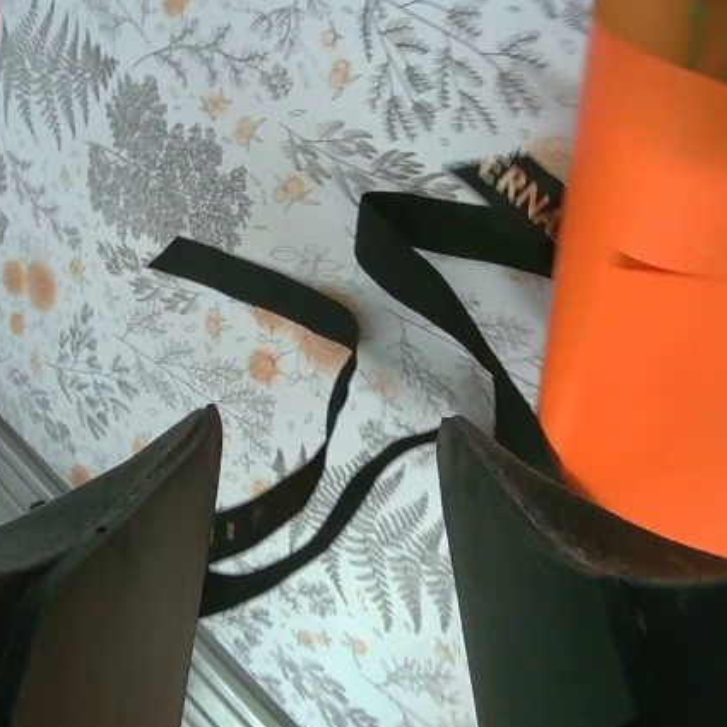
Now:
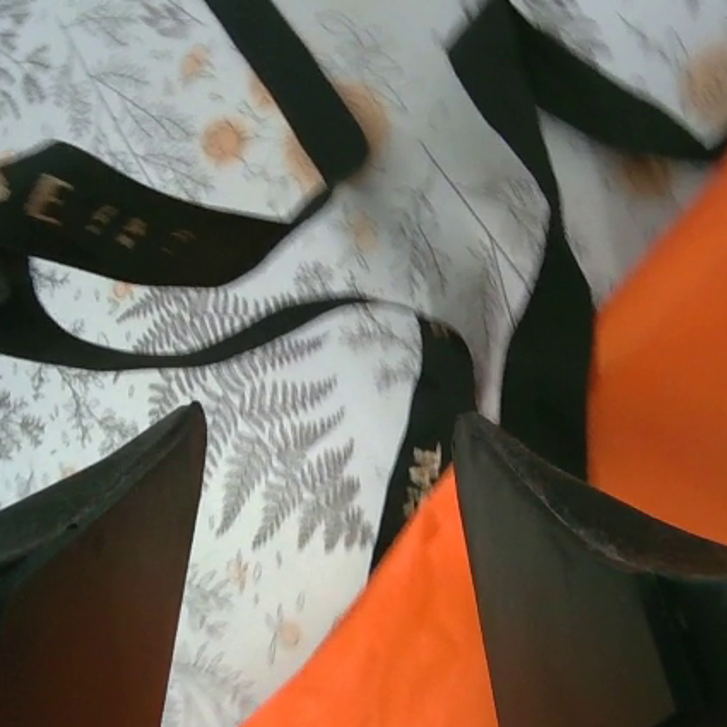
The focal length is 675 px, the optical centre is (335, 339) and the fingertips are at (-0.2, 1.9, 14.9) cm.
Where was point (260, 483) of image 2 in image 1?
[422, 585]
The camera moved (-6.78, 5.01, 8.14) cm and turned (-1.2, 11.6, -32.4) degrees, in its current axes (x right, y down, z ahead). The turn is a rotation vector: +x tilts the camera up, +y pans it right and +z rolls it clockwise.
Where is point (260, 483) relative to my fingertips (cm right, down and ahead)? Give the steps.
Same point in image 1: (422, 585)
Lens distortion: small
Corrected for the turn = (422, 585) rotated by (1.2, -11.6, 32.4) degrees = (149, 544)
Disparity in x = 149 - 260 = -111 px
Pixels from centre = 149 - 335 = -186 px
Depth = (focal length · move right - pixels from centre · move ahead) / disparity = (675 · (-6.78) - (-186) · 8.14) / (-111) = (-4576.5 - (-1514.04)) / (-111) = -3062.46 / (-111) = 27.6 cm
Right of the camera = (x - centre x) · depth / focal length = (260 - 335) · 27.6 / 675 = -3.1 cm
Down from the camera = (y - centre y) · depth / focal length = (483 - 339) · 27.6 / 675 = 5.9 cm
From the fingertips = (right, down, depth) - fingertips = (-3.1, 5.9, 27.6) - (-0.2, 1.9, 14.9) = (-2.9, 4.0, 12.7) cm
Between the fingers? no
